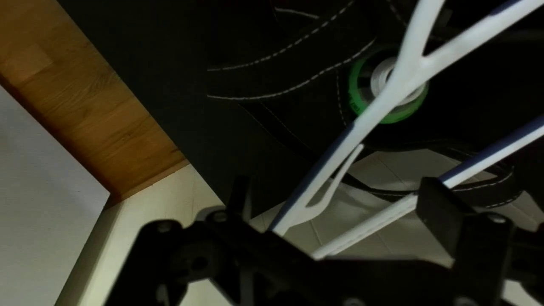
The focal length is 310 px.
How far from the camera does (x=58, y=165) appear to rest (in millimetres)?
789

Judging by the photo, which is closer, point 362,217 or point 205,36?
point 205,36

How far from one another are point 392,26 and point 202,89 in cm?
32.9

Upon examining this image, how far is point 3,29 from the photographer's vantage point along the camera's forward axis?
735 millimetres

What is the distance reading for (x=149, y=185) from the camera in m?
0.984

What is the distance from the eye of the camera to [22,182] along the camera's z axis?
66.9 cm

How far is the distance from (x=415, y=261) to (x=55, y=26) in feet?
3.072

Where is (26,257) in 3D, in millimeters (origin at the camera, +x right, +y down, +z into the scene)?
(-477, 199, 599)

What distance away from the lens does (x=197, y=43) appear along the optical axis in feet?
1.349

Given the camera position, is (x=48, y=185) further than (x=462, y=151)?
Yes

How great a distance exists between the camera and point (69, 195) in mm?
774

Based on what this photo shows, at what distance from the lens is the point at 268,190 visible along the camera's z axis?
0.549 metres

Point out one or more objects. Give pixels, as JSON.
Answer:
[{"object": "white coat hanger", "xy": [383, 102]}]

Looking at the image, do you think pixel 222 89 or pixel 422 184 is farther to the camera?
pixel 222 89

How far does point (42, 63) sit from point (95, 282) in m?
0.555

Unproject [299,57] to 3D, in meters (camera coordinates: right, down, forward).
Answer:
(0.015, -0.056, 0.180)

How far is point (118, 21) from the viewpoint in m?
0.386

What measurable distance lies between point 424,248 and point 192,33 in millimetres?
413
